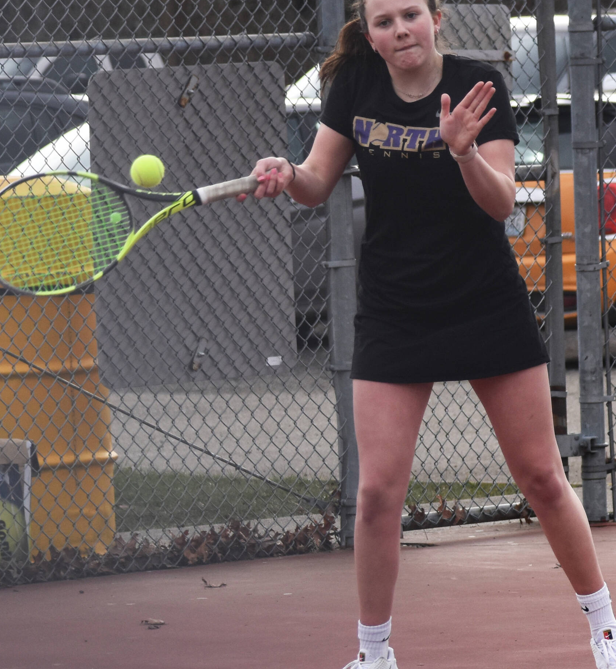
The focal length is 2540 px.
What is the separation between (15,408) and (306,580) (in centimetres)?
130

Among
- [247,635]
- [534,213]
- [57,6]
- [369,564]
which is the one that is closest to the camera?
[369,564]

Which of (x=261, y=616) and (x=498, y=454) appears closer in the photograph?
(x=261, y=616)

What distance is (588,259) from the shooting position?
10492mm

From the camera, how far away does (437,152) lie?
20.5 ft

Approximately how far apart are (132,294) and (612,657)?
13.6ft

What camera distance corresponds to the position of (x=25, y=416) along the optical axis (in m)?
9.66

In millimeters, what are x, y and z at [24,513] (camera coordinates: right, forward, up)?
(-1066, 9570, -673)

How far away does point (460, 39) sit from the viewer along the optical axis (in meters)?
10.7

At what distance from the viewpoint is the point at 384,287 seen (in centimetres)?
650

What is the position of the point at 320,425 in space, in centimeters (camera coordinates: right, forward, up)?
(8, 1605, -58)

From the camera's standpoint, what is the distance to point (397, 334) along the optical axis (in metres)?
6.44

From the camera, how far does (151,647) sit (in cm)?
784

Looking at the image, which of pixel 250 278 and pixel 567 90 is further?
pixel 567 90

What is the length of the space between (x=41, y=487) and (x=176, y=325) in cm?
88

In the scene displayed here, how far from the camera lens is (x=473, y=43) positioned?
1075 cm

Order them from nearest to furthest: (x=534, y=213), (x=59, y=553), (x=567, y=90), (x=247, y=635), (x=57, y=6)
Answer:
(x=247, y=635) < (x=59, y=553) < (x=534, y=213) < (x=567, y=90) < (x=57, y=6)

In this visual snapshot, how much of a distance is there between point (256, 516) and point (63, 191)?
12.0 feet

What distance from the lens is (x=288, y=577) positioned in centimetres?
948

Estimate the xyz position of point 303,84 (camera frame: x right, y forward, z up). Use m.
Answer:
(-0.04, 20.06, 1.98)

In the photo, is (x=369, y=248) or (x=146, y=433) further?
(x=146, y=433)

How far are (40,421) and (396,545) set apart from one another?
346 cm

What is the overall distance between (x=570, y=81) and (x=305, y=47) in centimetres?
113
